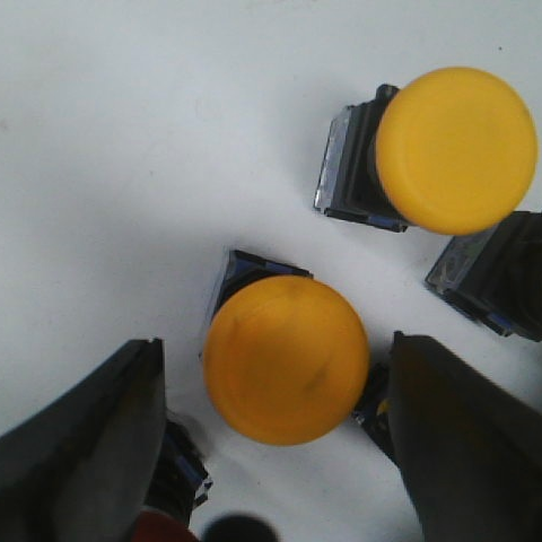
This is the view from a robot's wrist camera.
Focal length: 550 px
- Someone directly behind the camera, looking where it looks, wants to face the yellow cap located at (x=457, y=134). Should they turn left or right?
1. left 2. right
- 2
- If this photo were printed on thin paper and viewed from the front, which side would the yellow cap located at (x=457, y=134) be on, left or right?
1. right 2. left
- 1
